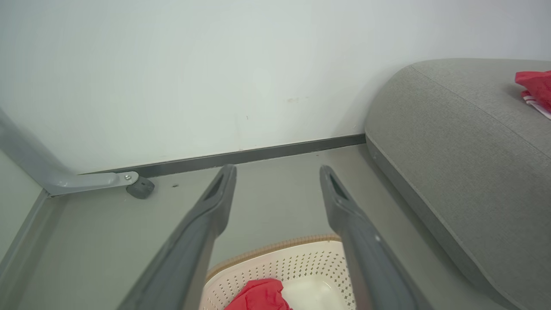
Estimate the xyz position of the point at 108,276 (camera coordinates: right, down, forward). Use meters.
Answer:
(-0.367, 0.244, 0.438)

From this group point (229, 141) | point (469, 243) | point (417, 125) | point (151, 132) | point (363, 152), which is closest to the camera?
point (469, 243)

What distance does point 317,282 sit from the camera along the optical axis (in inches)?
17.64

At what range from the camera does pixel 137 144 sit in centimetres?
55.9

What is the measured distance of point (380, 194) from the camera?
0.64 metres

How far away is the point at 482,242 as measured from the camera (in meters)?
0.38

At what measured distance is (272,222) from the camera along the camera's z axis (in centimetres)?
55.6

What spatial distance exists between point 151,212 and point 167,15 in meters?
0.46

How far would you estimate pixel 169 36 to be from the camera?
40.9 cm

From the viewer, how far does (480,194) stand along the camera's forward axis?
376 mm

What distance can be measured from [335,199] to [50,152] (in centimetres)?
72.9

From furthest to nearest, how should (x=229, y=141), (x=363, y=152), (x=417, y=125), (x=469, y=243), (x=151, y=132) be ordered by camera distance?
(x=363, y=152) > (x=229, y=141) > (x=151, y=132) > (x=417, y=125) > (x=469, y=243)

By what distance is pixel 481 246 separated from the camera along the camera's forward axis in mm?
381

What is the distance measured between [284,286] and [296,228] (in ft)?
0.49

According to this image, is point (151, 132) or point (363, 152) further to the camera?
point (363, 152)

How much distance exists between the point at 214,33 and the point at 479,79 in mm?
558

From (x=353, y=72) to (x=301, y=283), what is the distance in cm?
54.5

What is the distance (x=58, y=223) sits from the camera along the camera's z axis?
1.662 ft

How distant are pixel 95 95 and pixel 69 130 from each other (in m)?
0.12

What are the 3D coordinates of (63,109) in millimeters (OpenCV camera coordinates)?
(-478, -122, 446)

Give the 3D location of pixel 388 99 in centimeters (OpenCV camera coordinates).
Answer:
(30.2, -17.5, 56.5)

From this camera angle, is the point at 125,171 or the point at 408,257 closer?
the point at 408,257

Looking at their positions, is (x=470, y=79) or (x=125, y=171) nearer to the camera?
(x=470, y=79)
